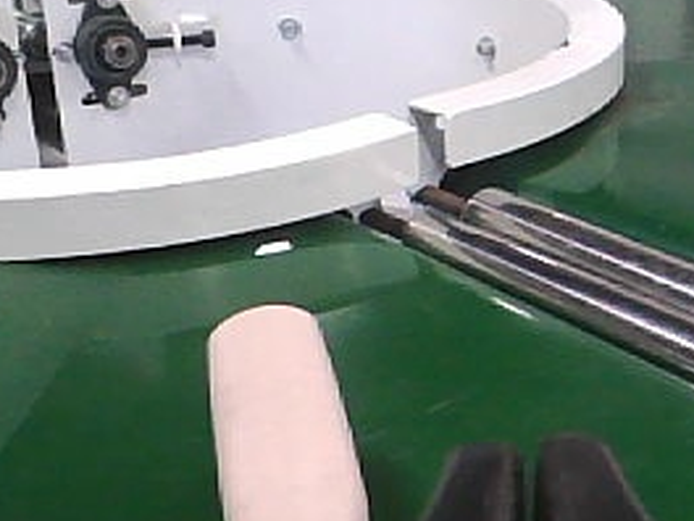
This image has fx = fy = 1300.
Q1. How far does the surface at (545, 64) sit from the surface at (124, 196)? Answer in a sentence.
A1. The 3D distance between the surface at (124, 196) and the surface at (545, 64) comes to 291 mm.

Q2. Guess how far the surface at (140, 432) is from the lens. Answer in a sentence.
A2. The range from the camera to the surface at (140, 432) is 496 mm.

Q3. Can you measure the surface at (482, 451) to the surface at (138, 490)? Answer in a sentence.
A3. Taking depth into account, the surface at (482, 451) and the surface at (138, 490) are 363 mm apart.

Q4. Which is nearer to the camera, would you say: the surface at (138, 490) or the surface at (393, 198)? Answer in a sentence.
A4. The nearer to the camera, of the surface at (138, 490) and the surface at (393, 198), is the surface at (138, 490).

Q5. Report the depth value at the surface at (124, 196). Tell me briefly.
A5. The surface at (124, 196) sits 631 mm from the camera.

